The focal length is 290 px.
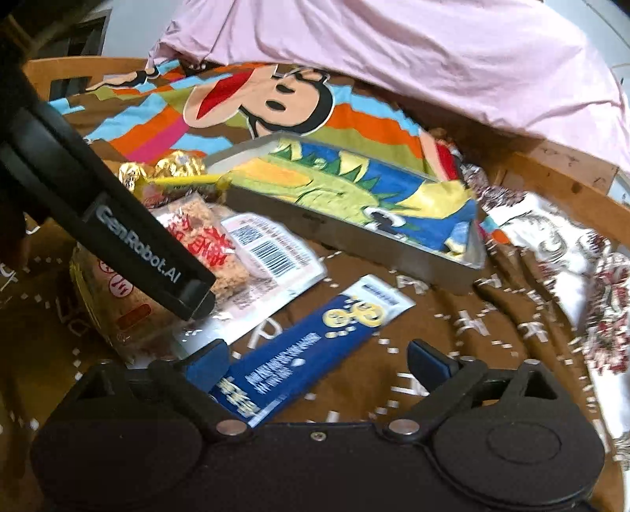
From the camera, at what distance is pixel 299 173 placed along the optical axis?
17.57 inches

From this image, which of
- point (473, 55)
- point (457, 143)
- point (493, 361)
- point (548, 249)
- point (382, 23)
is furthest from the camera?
point (457, 143)

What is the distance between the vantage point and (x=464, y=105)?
58.9 centimetres

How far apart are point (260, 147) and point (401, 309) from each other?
1.285 ft

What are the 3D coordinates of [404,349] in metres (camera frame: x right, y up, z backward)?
(0.058, -0.053, -0.189)

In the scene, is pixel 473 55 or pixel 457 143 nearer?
pixel 473 55

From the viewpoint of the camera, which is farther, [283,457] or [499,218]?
[499,218]

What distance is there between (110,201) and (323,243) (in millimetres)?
250

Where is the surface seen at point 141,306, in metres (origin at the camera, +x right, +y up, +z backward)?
(-0.098, -0.019, -0.141)

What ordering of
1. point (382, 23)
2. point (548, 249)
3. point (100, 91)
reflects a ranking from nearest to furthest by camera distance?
point (548, 249), point (100, 91), point (382, 23)

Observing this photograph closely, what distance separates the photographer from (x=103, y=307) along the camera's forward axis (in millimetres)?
131

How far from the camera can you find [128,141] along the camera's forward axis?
1.170ft

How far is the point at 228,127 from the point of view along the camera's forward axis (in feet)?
1.609

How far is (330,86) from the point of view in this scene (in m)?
0.624

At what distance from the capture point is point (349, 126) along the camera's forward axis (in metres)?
0.556

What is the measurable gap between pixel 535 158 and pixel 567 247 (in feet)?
1.218

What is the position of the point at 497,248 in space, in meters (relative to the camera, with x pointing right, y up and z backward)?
(0.216, 0.028, -0.309)

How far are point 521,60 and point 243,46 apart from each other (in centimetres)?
81.3

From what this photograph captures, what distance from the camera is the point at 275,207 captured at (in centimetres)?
29.5

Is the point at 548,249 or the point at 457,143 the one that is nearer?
the point at 548,249

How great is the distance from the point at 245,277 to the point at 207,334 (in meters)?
0.041

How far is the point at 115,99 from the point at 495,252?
672mm

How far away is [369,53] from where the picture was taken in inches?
24.51
